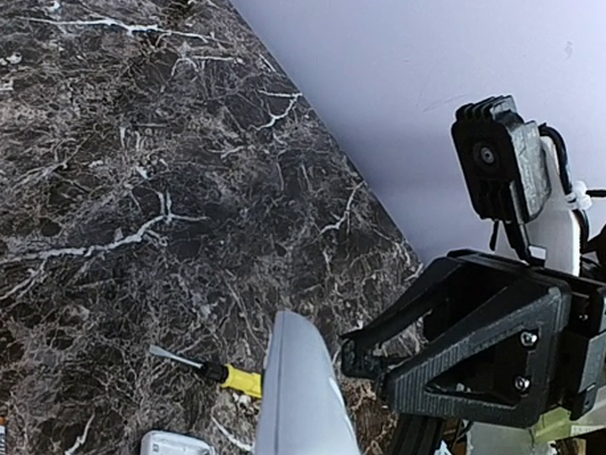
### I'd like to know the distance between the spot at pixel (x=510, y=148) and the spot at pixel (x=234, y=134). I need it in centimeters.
39.9 cm

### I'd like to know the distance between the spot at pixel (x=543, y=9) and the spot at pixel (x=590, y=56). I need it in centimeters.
10.2 cm

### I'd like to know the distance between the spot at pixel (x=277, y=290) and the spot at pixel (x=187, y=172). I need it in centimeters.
14.8 cm

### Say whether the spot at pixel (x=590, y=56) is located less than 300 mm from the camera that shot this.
no

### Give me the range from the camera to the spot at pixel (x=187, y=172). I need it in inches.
17.2 in

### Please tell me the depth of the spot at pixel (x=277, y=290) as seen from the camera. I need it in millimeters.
451 mm

